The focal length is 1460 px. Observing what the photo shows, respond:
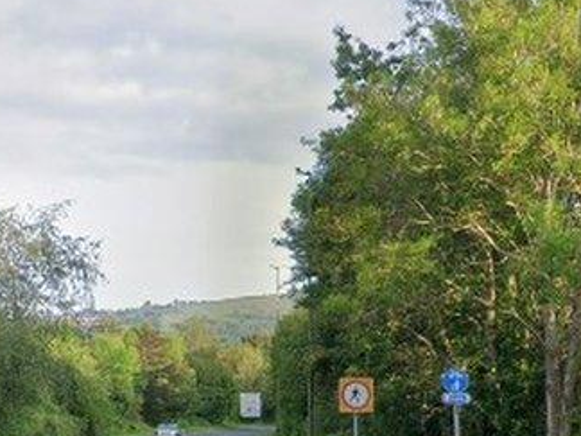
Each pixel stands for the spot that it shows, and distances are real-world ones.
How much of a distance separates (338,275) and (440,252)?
5.43 meters

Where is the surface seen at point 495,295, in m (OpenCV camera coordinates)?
(5.03, 1.90, 37.23)

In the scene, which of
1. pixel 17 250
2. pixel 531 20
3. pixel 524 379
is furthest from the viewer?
pixel 17 250

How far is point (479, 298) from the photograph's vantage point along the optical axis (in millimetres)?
36835

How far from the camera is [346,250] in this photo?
40.1m

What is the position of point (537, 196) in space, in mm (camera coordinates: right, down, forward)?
(5538, -498, 34190)

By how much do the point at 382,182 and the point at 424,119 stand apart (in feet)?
10.6

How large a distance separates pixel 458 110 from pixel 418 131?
990 millimetres

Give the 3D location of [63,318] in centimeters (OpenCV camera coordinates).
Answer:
(-1169, 520, 7501)

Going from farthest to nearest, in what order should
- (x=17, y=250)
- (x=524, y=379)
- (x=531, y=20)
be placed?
(x=17, y=250) > (x=524, y=379) > (x=531, y=20)

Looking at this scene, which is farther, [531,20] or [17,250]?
[17,250]

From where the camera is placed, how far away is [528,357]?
40.3 metres

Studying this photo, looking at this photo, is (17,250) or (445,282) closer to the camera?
(445,282)

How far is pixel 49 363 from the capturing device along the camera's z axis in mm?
62261

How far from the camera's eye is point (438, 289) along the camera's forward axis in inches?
1465

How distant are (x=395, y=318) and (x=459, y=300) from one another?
197 cm

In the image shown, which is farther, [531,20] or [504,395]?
[504,395]

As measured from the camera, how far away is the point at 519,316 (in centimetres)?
3619

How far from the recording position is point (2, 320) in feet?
193

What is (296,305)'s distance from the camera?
188 feet

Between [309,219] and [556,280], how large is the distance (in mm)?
17297

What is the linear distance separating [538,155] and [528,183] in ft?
4.24

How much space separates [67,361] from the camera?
75.2 m
